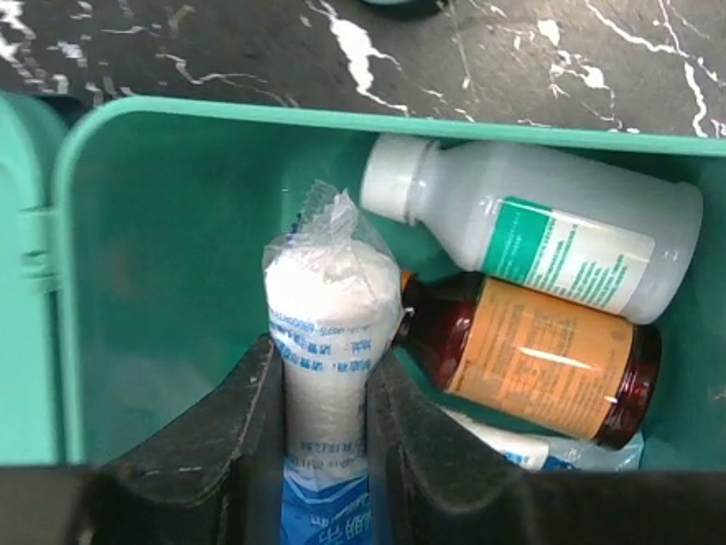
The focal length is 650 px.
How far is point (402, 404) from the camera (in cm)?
10.5
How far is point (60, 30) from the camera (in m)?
0.272
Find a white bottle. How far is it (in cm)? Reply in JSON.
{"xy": [586, 231], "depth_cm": 18.5}
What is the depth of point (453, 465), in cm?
8.0
